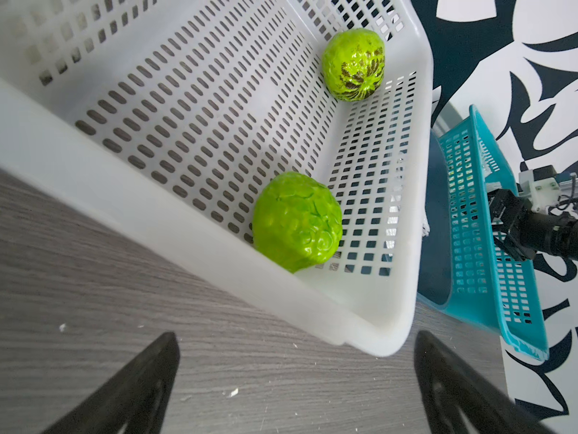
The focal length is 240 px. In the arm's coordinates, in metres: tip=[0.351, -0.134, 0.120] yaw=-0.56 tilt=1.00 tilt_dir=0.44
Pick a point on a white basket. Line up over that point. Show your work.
White basket: pixel (197, 100)
Where the gripper would land: (196, 324)
Gap right in the picture ≈ -0.022 m
Gap up in the picture ≈ 0.162 m
Picture right, in the arm's axes = (cos(yaw), sin(yaw)) = (cos(-0.56), sin(-0.56)) = (0.847, -0.531)
Picture up, in the arm's axes = (-sin(yaw), cos(yaw)) = (0.531, 0.847)
Move = gap right × picture right + gap up × picture up = -0.022 × (0.847, -0.531) + 0.162 × (0.531, 0.847) = (0.067, 0.149) m
Target = tip + move = (0.351, -0.134) + (0.067, 0.149) = (0.418, 0.015) m
Length of the move = √(0.067² + 0.149²) = 0.163 m
Lined up before the move (within 0.02 m)? 0.163 ≥ 0.02, so no
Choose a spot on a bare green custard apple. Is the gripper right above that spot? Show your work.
Bare green custard apple: pixel (298, 216)
Where the gripper would land: (196, 324)
Gap right in the picture ≈ 0.038 m
Gap up in the picture ≈ 0.066 m
Picture right, in the arm's axes = (cos(yaw), sin(yaw)) = (cos(-0.56), sin(-0.56)) = (0.847, -0.531)
Picture up, in the arm's axes = (-sin(yaw), cos(yaw)) = (0.531, 0.847)
Move = gap right × picture right + gap up × picture up = 0.038 × (0.847, -0.531) + 0.066 × (0.531, 0.847) = (0.067, 0.036) m
Target = tip + move = (0.351, -0.134) + (0.067, 0.036) = (0.418, -0.098) m
Length of the move = √(0.067² + 0.036²) = 0.076 m
Lined up (within 0.02 m)? 0.076 ≥ 0.02, so no
